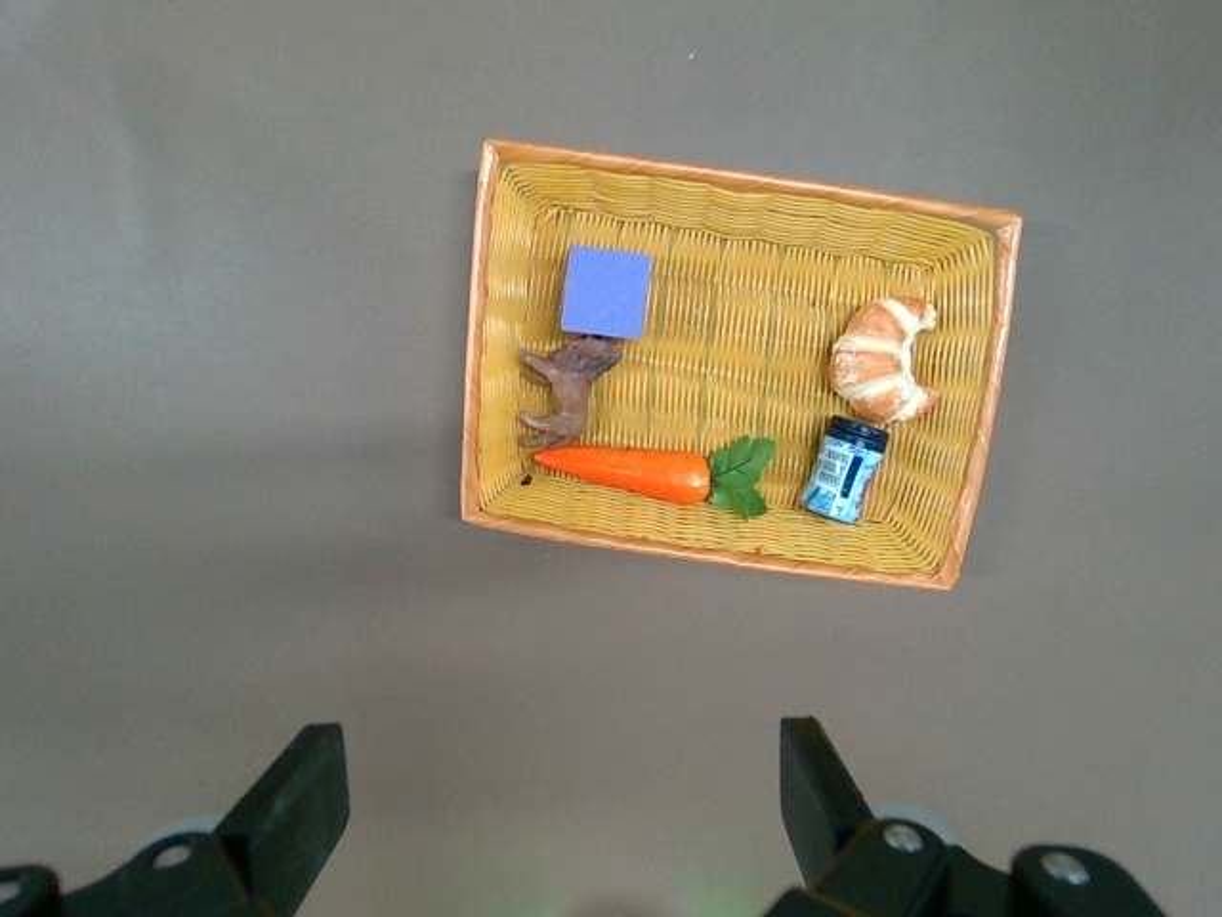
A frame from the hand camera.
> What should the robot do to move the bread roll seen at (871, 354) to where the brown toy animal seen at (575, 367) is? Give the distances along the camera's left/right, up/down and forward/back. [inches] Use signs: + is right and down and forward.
[-8.9, 0.3, 0.7]
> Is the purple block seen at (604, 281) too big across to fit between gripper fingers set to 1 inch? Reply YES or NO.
YES
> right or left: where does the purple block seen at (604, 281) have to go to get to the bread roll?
right
